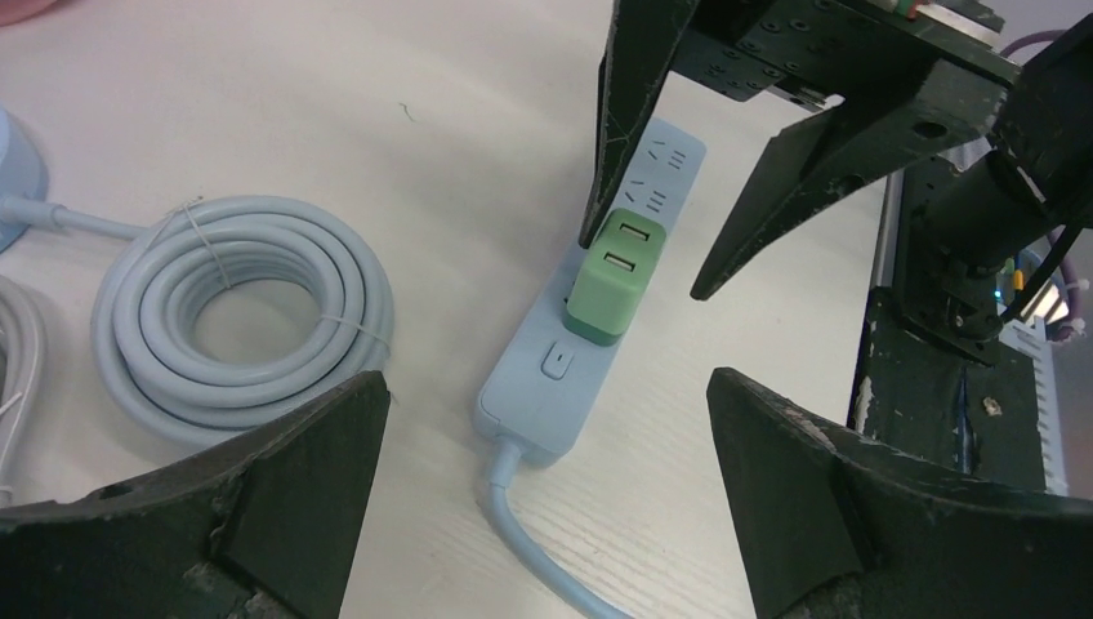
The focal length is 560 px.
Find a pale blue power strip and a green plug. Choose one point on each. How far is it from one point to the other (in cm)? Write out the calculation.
Pale blue power strip: pixel (536, 399), depth: about 23.0 cm
Green plug: pixel (624, 252), depth: about 22.2 cm
Difference in the image plane: about 6.9 cm
Depth difference = 23.0 - 22.2 = 0.8 cm
Distance = sqrt(difference in the image plane^2 + depth difference^2) = sqrt(6.9^2 + 0.8^2) = 6.9 cm
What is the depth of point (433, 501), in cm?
22.6
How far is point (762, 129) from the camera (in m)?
0.423
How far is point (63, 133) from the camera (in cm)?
26.9
